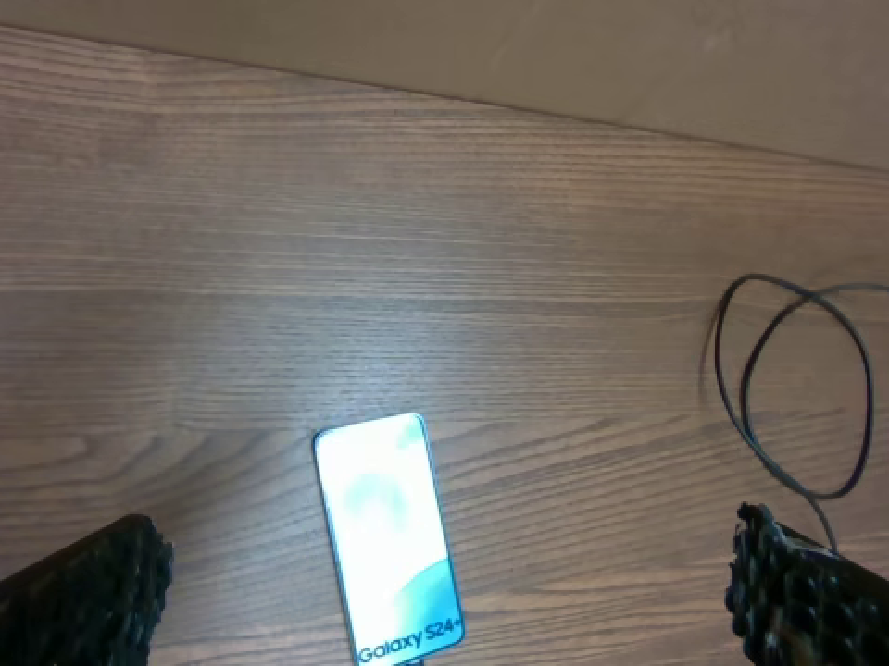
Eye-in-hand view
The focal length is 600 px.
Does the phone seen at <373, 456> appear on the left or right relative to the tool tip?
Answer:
left
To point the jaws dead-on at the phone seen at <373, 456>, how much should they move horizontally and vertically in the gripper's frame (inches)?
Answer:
2 inches to the left / 7 inches down
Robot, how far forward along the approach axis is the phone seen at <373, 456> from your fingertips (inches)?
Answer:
10 inches
